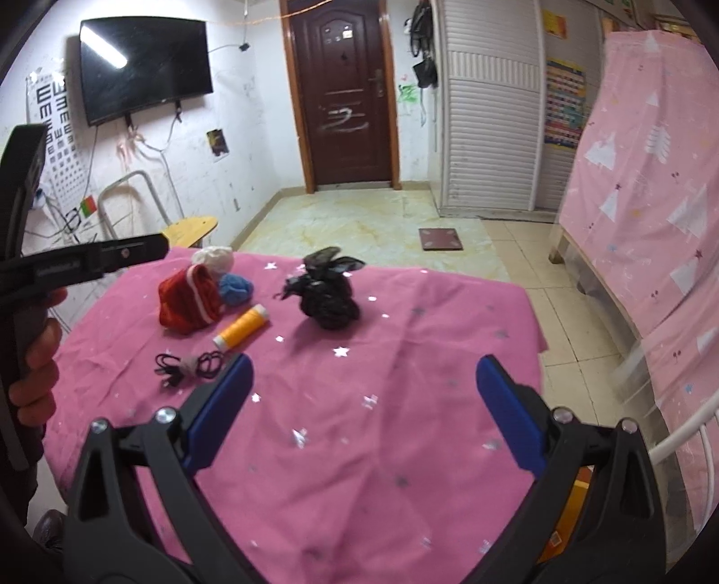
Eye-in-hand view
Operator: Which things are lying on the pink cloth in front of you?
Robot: A red bundle, white and blue bundles, an orange roll, a dark cord and a black plastic bag
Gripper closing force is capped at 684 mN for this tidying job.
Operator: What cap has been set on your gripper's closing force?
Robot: 684 mN
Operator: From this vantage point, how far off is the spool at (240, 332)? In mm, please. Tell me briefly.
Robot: The range from the camera to the spool at (240, 332) is 224 mm.
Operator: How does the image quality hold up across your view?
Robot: The room is evenly lit and mostly clear, though the view is bent by a wide-angle lens and a bit soft.
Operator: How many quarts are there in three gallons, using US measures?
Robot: 12 quarts
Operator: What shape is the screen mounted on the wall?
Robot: It is a flat rectangle, wider than it is tall.
